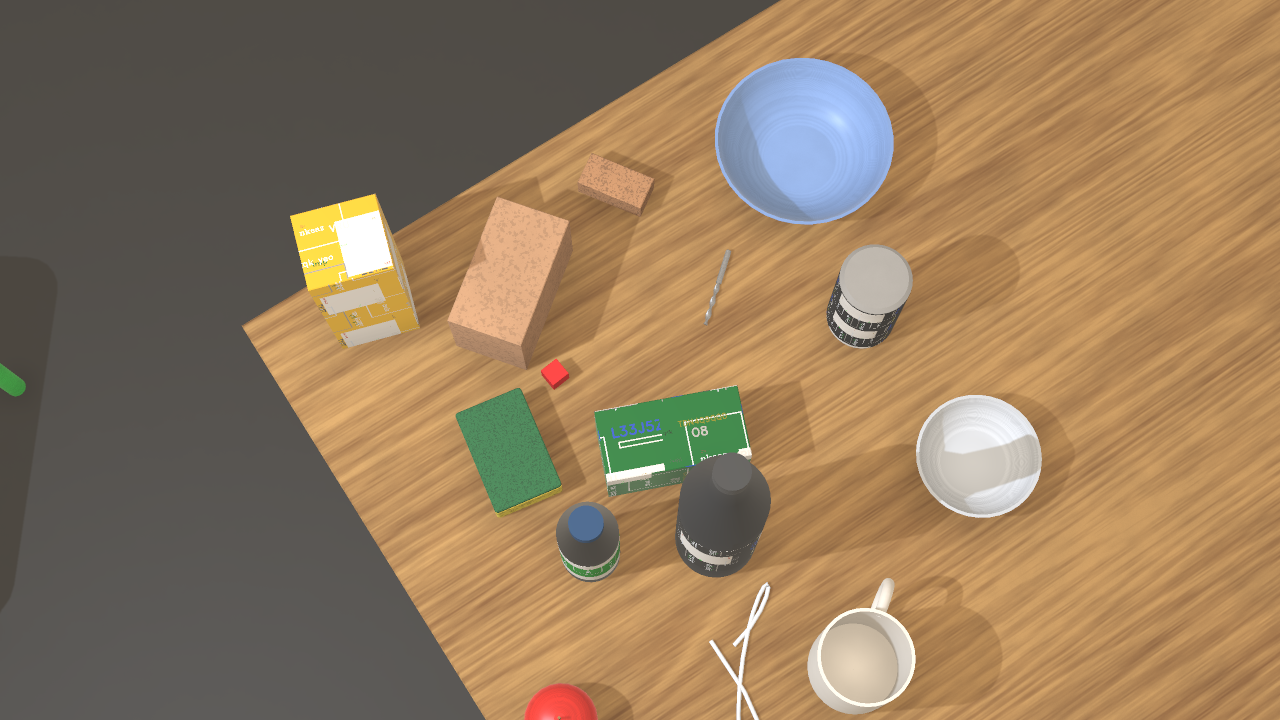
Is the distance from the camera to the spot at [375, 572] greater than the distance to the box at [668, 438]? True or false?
True.
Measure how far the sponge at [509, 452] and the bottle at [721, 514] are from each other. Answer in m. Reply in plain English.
Best guess: 0.29 m.
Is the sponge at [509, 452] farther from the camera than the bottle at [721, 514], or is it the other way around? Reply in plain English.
The sponge is further.
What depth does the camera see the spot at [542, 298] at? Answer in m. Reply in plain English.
Roughly 1.62 m.
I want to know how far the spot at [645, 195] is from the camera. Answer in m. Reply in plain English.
It's roughly 1.70 m from the lens.
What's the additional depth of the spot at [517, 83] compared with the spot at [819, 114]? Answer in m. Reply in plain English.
It's 1.01 m farther away.
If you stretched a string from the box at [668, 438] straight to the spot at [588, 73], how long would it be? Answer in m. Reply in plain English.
Best guess: 1.29 m.
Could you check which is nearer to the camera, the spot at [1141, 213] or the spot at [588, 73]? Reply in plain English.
The spot at [1141, 213], by the look of it.
